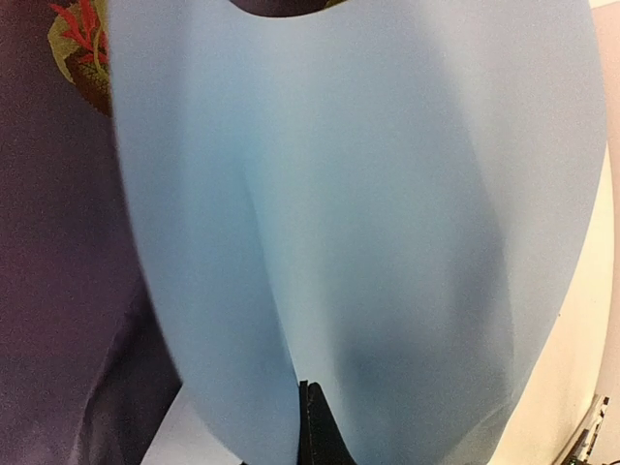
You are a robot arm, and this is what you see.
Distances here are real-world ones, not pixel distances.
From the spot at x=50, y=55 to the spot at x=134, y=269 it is 8.5 cm.
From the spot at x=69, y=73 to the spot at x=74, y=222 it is 5.3 cm.
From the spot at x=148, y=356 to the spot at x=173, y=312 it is 2.1 cm.
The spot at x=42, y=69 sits 8.3 cm from the camera.
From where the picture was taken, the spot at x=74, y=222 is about 9.2 cm away.
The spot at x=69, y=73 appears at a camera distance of 8.7 cm.
